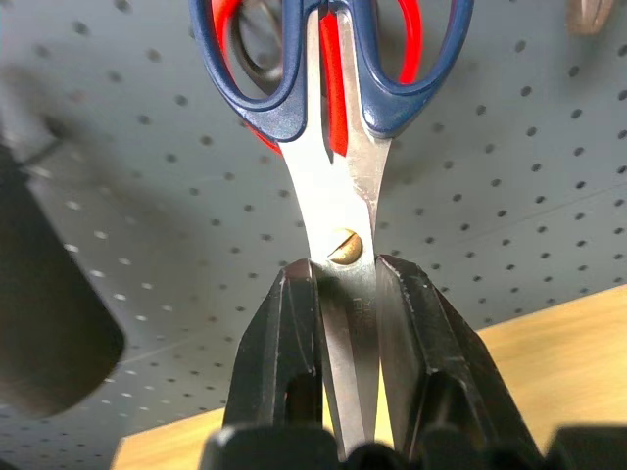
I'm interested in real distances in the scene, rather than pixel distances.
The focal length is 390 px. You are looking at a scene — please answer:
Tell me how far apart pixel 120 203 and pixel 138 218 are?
0.047 feet

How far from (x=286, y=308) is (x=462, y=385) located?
34 millimetres

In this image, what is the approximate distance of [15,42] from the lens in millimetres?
184

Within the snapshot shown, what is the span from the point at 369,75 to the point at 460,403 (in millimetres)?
72

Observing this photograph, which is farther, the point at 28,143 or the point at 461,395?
the point at 28,143

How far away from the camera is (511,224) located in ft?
0.815

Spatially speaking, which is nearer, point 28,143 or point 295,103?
point 295,103

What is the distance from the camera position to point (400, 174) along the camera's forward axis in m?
0.226

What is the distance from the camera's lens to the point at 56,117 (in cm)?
20.5

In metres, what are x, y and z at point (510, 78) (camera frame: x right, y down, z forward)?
(0.102, -0.081, 0.196)

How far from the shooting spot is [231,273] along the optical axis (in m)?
0.270

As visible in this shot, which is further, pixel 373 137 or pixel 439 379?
pixel 373 137

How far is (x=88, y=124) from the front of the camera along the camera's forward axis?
20.7cm

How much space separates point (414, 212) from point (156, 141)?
0.518 feet

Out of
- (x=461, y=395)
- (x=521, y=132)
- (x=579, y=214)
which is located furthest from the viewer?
(x=579, y=214)

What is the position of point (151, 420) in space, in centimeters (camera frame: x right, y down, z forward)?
(-16.2, 18.4, 38.2)

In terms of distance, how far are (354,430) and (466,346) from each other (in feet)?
0.187

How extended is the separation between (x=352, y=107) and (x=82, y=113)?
0.579 feet

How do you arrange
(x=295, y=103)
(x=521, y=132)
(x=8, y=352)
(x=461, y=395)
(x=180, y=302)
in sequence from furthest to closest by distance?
(x=180, y=302), (x=521, y=132), (x=8, y=352), (x=295, y=103), (x=461, y=395)

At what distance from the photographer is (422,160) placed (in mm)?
221

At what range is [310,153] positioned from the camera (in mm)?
95

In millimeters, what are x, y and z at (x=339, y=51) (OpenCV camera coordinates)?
(6, -44, 91)

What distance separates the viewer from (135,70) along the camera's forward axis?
0.627 feet
